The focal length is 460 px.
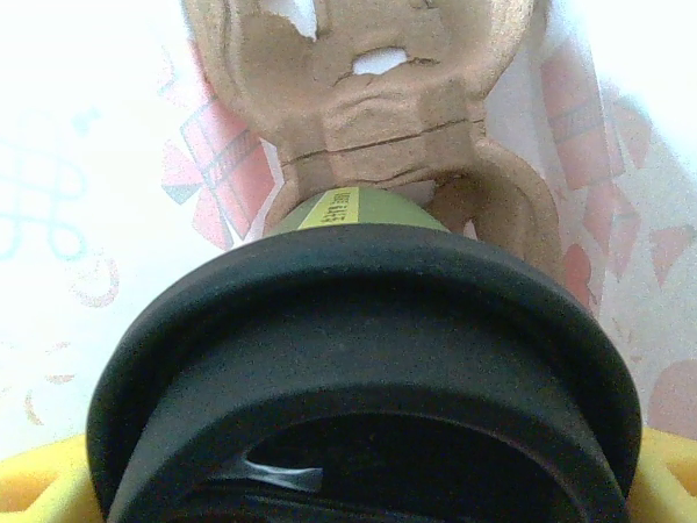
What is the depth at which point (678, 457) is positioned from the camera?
0.066 m

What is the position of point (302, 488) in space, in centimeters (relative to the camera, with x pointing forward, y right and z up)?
(6.0, -0.6, -3.1)

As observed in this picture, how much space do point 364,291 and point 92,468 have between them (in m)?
0.049

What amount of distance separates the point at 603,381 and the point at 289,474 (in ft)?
0.151

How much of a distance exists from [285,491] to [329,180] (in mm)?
112

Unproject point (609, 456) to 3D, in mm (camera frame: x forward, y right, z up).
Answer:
(68, 40, -30)

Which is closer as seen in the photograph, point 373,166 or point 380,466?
point 380,466

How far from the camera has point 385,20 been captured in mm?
144

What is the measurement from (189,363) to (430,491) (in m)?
0.037

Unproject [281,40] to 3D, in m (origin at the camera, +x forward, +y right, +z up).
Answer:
(0.147, -0.022, 0.071)

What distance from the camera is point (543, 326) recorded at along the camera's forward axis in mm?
63

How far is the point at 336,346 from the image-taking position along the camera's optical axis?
0.174 ft

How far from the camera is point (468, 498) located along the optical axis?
6.0cm

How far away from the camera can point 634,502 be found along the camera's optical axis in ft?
0.209

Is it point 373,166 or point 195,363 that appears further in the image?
point 373,166

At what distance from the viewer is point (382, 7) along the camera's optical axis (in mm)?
143

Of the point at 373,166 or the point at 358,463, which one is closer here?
the point at 358,463

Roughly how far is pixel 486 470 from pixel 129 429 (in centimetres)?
5.3

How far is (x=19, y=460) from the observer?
70mm

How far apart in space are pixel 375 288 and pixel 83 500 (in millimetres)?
51

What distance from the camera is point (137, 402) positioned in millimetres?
68
